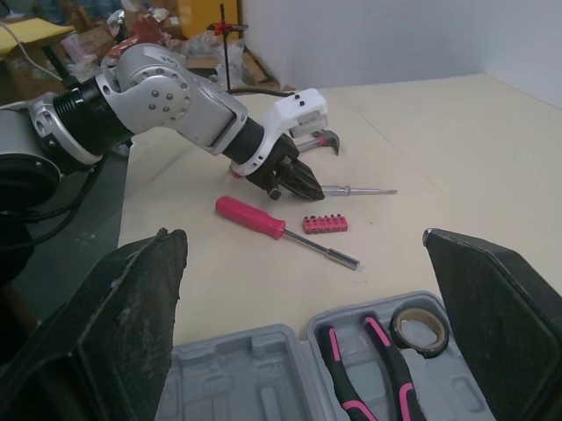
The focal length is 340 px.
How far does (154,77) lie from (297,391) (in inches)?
10.35

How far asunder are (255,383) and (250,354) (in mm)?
22

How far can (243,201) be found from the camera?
0.415 metres

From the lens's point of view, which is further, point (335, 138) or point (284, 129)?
point (335, 138)

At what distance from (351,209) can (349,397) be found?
222 mm

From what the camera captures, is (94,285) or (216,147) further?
(216,147)

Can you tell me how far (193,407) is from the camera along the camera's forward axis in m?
0.230

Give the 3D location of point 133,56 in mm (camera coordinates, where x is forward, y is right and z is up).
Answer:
(285, -124, 130)

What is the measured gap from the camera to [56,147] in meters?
0.284

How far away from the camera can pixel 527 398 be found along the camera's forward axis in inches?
2.37

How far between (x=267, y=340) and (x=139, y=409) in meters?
0.207

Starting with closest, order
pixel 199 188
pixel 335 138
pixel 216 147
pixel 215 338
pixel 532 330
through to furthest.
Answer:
pixel 532 330 → pixel 215 338 → pixel 216 147 → pixel 199 188 → pixel 335 138

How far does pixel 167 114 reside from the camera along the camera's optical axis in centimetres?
30.1

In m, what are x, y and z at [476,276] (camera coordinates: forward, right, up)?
(0.075, 0.043, -0.014)

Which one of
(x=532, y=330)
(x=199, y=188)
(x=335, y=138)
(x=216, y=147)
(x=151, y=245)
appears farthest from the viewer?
(x=335, y=138)

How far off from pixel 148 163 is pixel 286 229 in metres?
0.233

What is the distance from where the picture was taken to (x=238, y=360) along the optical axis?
255 millimetres

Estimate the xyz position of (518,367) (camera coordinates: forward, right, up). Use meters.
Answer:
(0.062, 0.043, -0.028)

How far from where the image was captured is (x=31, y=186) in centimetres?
28.0

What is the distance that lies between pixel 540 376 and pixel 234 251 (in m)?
0.312

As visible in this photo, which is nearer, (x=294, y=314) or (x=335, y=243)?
(x=294, y=314)

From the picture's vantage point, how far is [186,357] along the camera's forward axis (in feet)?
0.830

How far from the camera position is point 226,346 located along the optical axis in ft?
0.851
